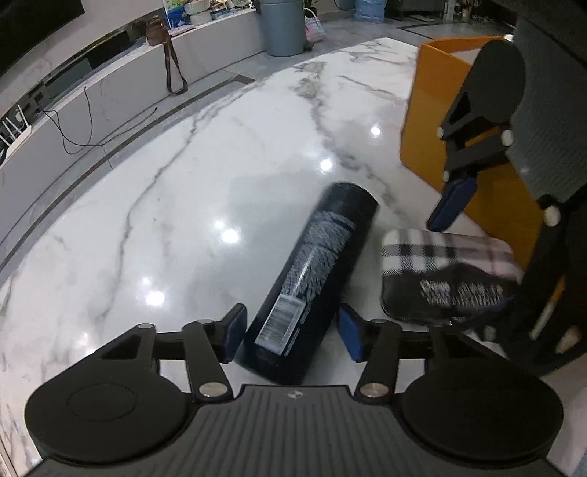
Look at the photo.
Between the grey bin and the glossy white marble table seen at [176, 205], the object deeper in the scene is the grey bin.
The depth at the dark cylindrical spray can is 0.150 m.
The width across the dark cylindrical spray can works out to 0.037 m.
